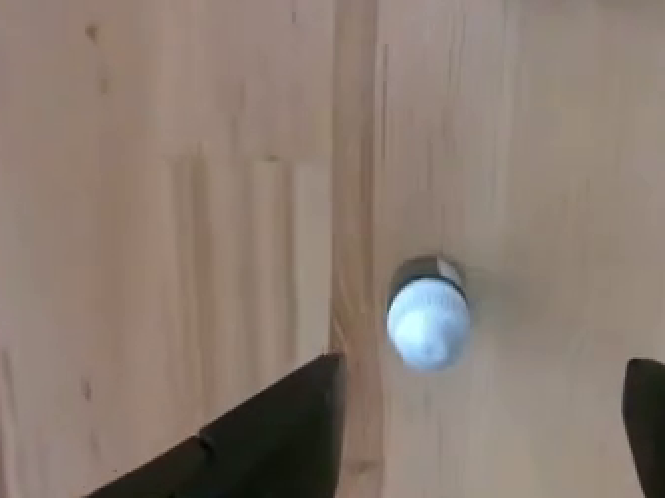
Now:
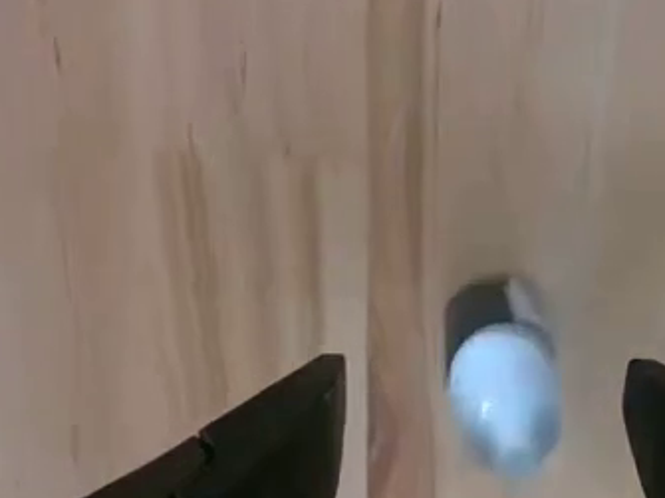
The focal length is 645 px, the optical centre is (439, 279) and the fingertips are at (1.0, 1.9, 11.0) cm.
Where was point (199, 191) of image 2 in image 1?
[203, 192]
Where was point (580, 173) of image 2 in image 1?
[491, 182]
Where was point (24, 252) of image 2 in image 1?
[62, 238]
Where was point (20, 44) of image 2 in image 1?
[75, 74]
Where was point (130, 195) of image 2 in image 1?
[148, 191]
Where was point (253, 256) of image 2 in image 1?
[242, 241]
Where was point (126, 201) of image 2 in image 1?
[145, 196]
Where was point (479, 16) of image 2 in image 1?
[415, 58]
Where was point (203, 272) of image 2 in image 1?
[202, 253]
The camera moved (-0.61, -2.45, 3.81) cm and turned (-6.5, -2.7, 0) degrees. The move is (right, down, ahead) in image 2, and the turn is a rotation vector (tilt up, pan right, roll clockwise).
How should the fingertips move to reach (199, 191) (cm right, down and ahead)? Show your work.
In image 1: (203, 192)
Lens distortion: small
Without the rotation = (203, 192) rotated by (6.5, 2.7, 0) degrees = (232, 118)
Parallax in y = 118 - 191 = -73 px
Pixels from centre = 118 - 279 = -161 px
Depth = (focal length * move down - pixels from centre * move ahead) / parallax = (645 * (-2.45) - (-161) * 3.81) / (-73) = (-1580.25 - (-613.41)) / (-73) = -966.84 / (-73) = 13.2 cm
Right of the camera = (x - centre x) * depth / focal length = (199 - 439) * 13.2 / 645 = -4.9 cm
Down from the camera = (y - centre y) * depth / focal length = (191 - 279) * 13.2 / 645 = -1.8 cm
From the fingertips = (right, down, depth) - fingertips = (-4.9, -1.8, 13.2) - (1.0, 1.9, 11.0) = (-5.9, -3.7, 2.2) cm
If I closed now, would that point be between the fingertips? no
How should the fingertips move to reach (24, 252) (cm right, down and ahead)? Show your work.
In image 1: (62, 238)
Lens distortion: small
Without the rotation = (62, 238) rotated by (6.5, 2.7, 0) degrees = (97, 166)
Parallax in y = 166 - 252 = -86 px
Pixels from centre = 166 - 279 = -113 px
Depth = (focal length * move down - pixels from centre * move ahead) / parallax = (645 * (-2.45) - (-113) * 3.81) / (-86) = (-1580.25 - (-430.53)) / (-86) = -1149.72 / (-86) = 13.4 cm
Right of the camera = (x - centre x) * depth / focal length = (24 - 439) * 13.4 / 645 = -8.6 cm
Down from the camera = (y - centre y) * depth / focal length = (252 - 279) * 13.4 / 645 = -0.6 cm
From the fingertips = (right, down, depth) - fingertips = (-8.6, -0.6, 13.4) - (1.0, 1.9, 11.0) = (-9.6, -2.5, 2.4) cm
If I closed now, would that point be between the fingertips? no
